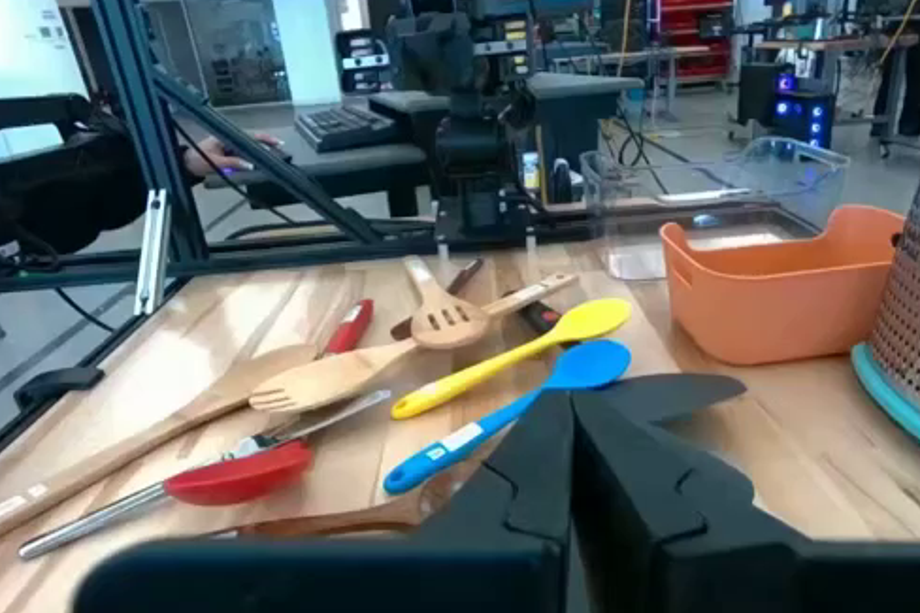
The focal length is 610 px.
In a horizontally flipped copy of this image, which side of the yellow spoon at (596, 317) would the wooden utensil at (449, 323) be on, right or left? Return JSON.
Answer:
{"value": "right"}
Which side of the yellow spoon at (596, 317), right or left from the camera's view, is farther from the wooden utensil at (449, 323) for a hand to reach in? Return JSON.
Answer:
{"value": "right"}
